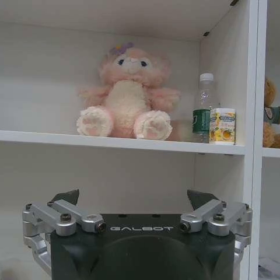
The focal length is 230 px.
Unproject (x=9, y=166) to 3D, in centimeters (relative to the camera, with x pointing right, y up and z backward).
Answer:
(-36.5, -7.4, -60.7)

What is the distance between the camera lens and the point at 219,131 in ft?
1.630

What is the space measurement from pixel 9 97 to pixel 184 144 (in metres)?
0.500

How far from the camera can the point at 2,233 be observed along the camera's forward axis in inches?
23.43

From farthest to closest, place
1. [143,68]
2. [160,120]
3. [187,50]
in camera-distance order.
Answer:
[187,50]
[143,68]
[160,120]

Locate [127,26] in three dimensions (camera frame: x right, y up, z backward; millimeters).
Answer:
(-35, 318, -633)

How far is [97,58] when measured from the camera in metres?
0.662

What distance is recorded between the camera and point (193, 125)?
0.575m

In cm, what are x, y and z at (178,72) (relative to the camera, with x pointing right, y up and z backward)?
(11.6, 20.4, -70.1)

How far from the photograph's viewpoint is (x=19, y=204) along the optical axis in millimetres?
607

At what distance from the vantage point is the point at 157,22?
2.023ft

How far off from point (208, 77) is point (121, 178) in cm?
35.6

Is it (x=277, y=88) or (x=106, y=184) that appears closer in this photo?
(x=106, y=184)

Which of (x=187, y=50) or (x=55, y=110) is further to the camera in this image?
(x=187, y=50)

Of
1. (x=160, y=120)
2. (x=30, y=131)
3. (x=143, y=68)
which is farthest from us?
(x=30, y=131)

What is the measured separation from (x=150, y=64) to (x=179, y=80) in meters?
0.150

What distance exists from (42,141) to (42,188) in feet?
0.901

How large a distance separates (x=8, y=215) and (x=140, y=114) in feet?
1.502

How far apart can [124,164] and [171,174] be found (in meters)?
0.144

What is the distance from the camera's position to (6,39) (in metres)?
0.619

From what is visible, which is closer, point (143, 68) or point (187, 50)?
point (143, 68)

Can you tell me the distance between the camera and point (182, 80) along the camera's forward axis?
0.701 meters

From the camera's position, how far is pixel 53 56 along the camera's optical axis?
2.101 ft
